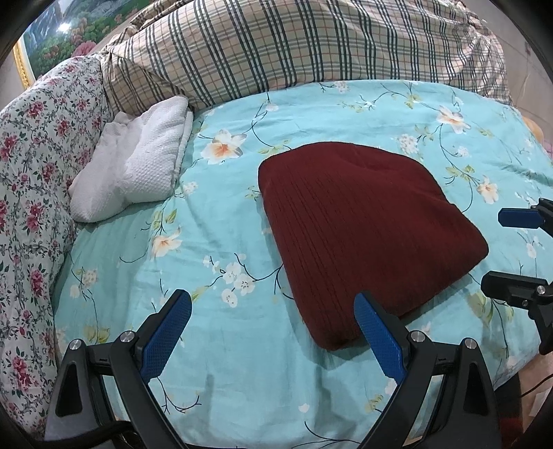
Input: Estimate the camera's range to the dark red knitted garment located at (366, 227). Use mm.
Output: 187 millimetres
Input: Relative to the surface at (282, 398), how far back does the folded white towel located at (135, 172) sit (mm)?
Output: 183 millimetres
Input: Could you tell me how far apart the folded white towel located at (135, 172) and the dark red knitted garment located at (366, 227) really are (mm)?
Output: 411 millimetres
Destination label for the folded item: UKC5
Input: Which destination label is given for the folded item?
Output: The label is UKC5.
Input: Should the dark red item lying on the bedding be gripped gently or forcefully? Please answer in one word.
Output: Gently
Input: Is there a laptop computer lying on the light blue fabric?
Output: No, there is none.
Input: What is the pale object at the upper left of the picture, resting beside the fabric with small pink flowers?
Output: It is a folded piece of white fabric that resembles a towel.
